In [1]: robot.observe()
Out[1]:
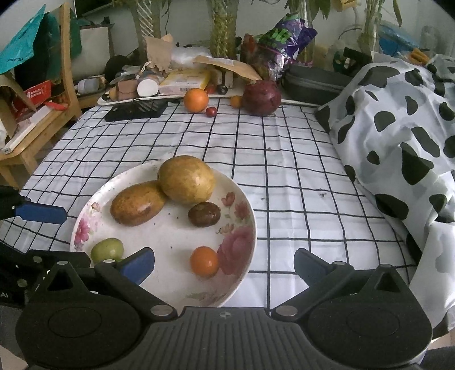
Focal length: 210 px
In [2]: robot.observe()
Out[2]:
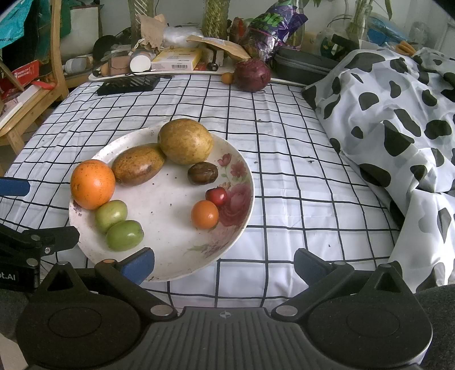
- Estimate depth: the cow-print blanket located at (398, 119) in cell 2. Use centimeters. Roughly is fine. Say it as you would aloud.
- twenty-seven centimetres
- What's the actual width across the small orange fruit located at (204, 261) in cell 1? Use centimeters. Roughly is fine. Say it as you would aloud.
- three centimetres
